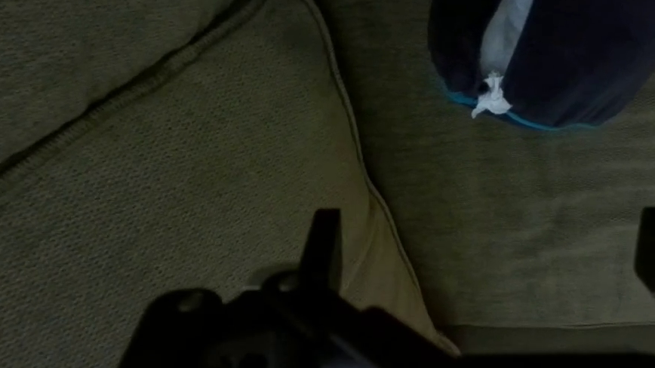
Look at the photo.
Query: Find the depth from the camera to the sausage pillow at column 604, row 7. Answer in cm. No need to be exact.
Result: 30 centimetres.
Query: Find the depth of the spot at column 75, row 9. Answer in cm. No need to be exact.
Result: 29 centimetres.
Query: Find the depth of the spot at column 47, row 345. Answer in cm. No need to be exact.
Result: 31 centimetres.
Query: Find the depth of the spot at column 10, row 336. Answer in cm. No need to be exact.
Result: 30 centimetres.
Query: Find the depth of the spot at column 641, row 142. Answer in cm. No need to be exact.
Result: 52 centimetres.
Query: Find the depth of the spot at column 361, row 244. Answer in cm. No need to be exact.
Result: 53 centimetres.
